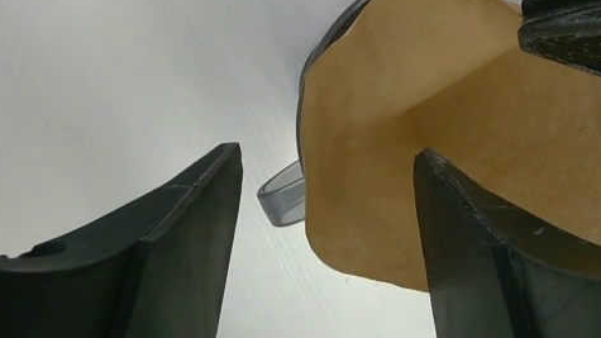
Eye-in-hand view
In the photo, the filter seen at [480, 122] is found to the right of the gripper.
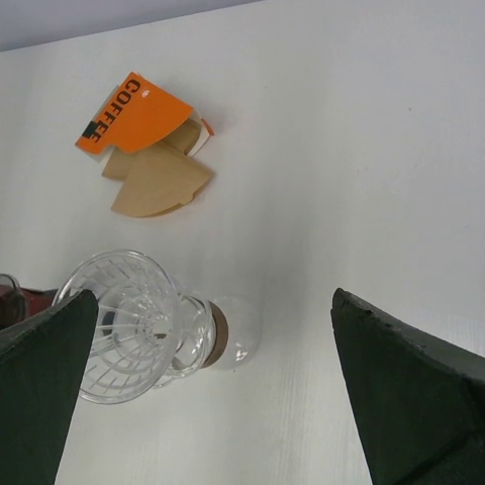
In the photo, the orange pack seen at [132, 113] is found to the left of the gripper.
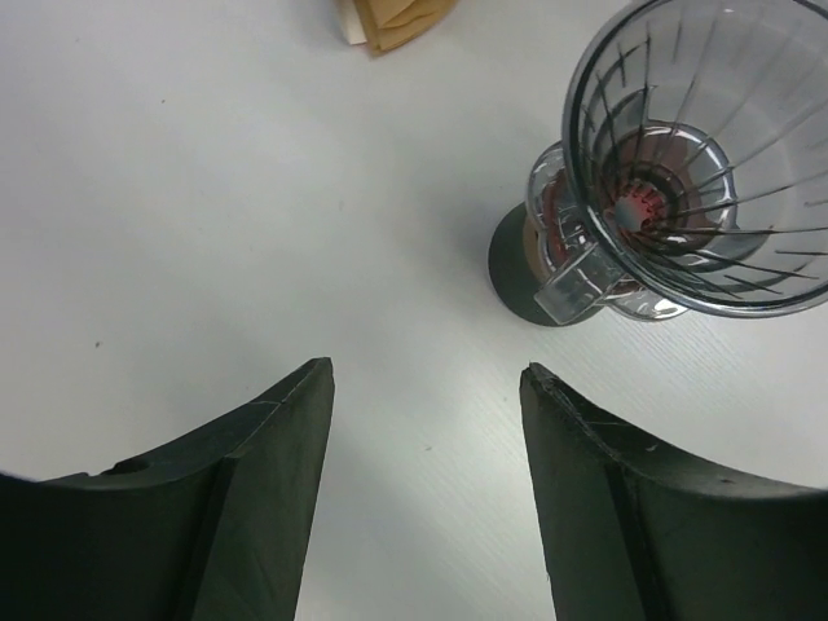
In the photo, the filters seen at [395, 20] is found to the left of the gripper.
